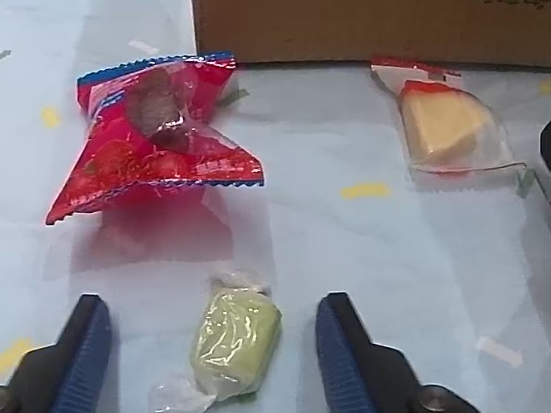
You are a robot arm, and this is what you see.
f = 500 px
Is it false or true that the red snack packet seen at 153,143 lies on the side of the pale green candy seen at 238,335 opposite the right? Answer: True
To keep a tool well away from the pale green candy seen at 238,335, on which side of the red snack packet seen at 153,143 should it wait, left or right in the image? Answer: Left
